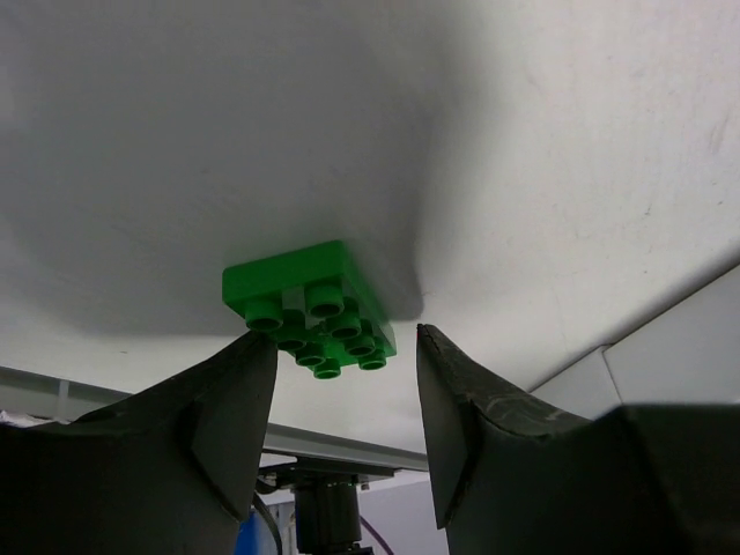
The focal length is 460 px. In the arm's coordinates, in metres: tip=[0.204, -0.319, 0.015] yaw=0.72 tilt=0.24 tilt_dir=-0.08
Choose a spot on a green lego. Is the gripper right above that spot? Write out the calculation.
Green lego: at (306, 297)
Going straight down, the gripper lands at: (344, 332)
Offset right in the image ~ -0.009 m
Offset up in the image ~ 0.038 m
Image right, in the arm's axes = (cos(yaw), sin(yaw)) = (cos(0.72), sin(0.72)) = (0.752, 0.659)
Image up, in the arm's axes = (-sin(yaw), cos(yaw)) = (-0.659, 0.752)
Move = offset right * image right + offset up * image up = -0.009 * (0.752, 0.659) + 0.038 * (-0.659, 0.752) = (-0.032, 0.023) m
New position = tip + move = (0.204, -0.319) + (-0.032, 0.023) = (0.172, -0.296) m
Distance to move = sqrt((-0.032)**2 + 0.023**2) = 0.039 m
Lined up (within 0.02 m)? 0.039 >= 0.02, so no
